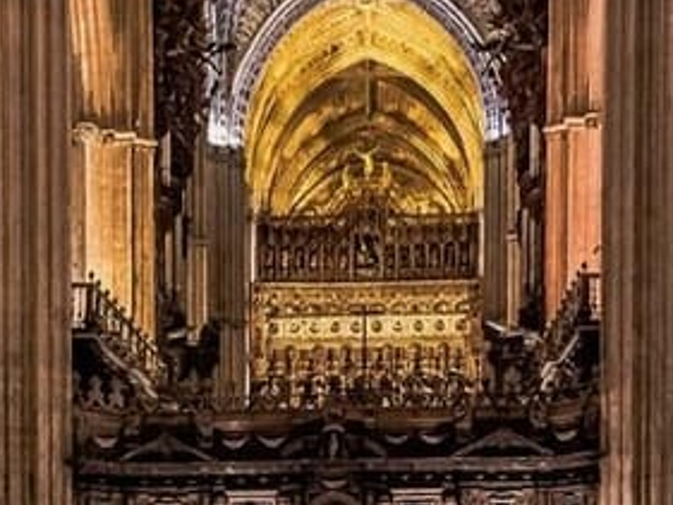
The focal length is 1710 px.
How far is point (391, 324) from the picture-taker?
5232cm

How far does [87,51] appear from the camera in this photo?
31564 mm

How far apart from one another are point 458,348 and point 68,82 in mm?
31875

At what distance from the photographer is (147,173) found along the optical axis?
3302 centimetres

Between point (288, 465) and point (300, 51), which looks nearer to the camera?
point (288, 465)

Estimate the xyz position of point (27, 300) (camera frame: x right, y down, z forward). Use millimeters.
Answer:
(-3571, 552, 19780)

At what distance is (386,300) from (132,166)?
2106 centimetres

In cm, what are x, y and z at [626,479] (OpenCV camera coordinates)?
(351, 275, 2084)

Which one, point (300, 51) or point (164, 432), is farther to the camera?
point (300, 51)

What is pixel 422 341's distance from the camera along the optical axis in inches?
2050

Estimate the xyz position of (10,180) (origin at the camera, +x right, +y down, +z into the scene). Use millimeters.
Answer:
(-3755, -828, 19658)

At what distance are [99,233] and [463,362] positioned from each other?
20971 mm

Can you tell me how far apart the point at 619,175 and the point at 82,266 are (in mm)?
13407

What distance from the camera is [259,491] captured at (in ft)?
83.7

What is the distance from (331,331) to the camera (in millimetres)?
52202

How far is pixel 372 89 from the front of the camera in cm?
6181

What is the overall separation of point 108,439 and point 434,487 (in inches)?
190

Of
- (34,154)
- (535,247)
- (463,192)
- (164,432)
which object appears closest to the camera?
(34,154)

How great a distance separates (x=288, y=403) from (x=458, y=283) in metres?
23.5

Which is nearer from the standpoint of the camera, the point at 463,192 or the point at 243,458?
the point at 243,458

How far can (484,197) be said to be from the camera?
49501 mm

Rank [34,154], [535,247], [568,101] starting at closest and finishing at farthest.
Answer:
[34,154], [568,101], [535,247]

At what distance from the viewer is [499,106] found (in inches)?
1855
